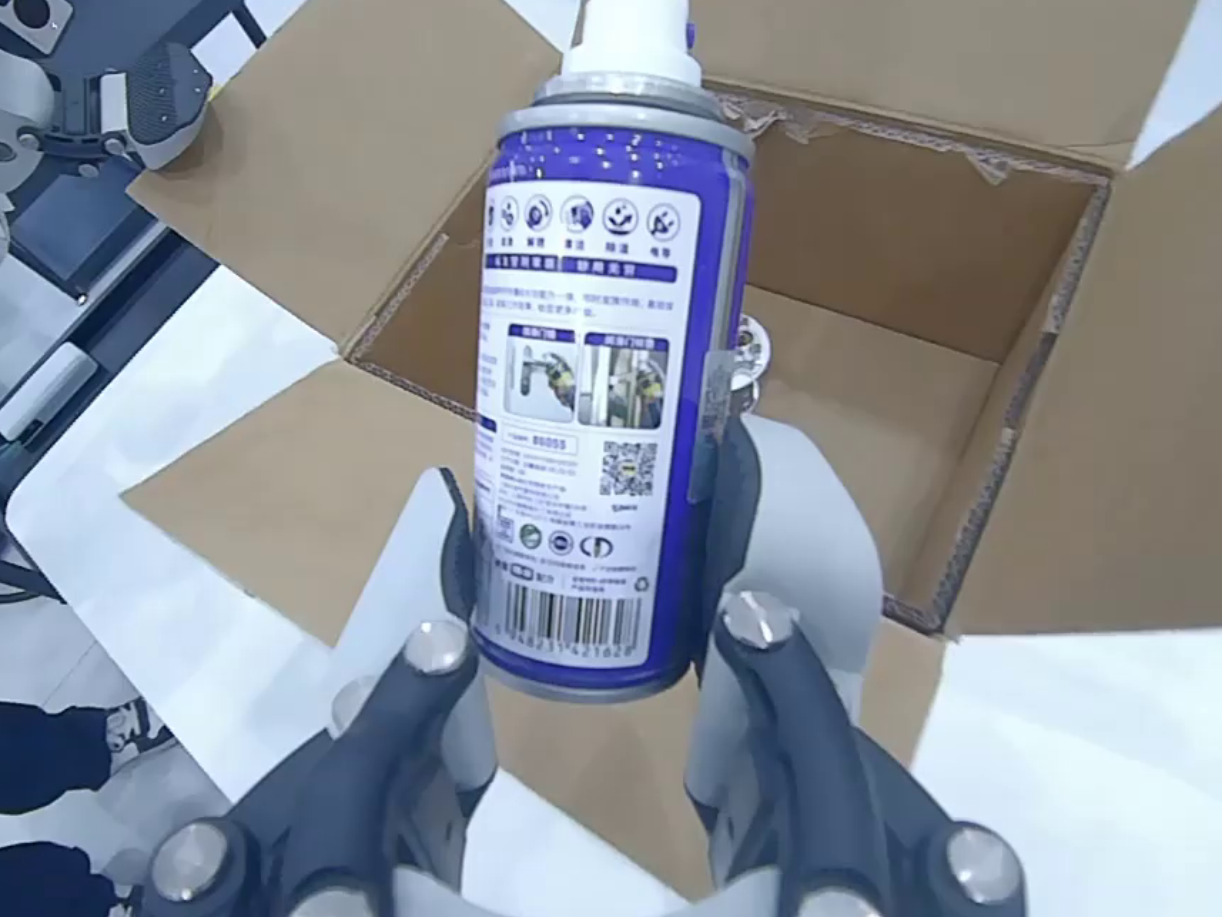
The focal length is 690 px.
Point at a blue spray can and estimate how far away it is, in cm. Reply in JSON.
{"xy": [603, 361], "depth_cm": 9.6}
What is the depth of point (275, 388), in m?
0.56
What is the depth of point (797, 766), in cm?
7.0
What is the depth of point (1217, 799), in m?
0.33
